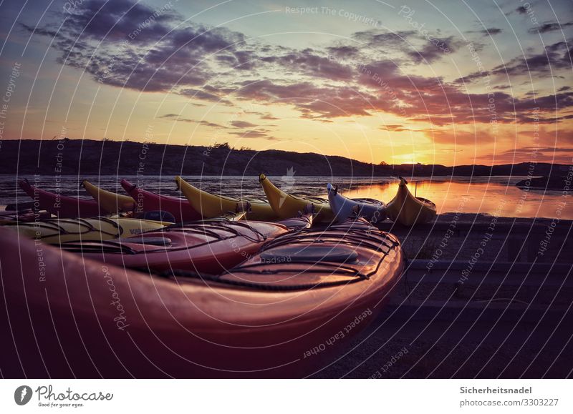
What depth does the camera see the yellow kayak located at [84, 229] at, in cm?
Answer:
437.1 centimetres
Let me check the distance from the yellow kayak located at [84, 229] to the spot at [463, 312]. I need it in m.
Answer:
2.868 metres
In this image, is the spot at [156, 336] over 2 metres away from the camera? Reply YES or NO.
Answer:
YES
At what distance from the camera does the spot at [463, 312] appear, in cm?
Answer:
361.2 centimetres
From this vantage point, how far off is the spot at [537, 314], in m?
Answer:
3.562 metres
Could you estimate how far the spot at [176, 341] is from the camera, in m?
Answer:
2.546 metres
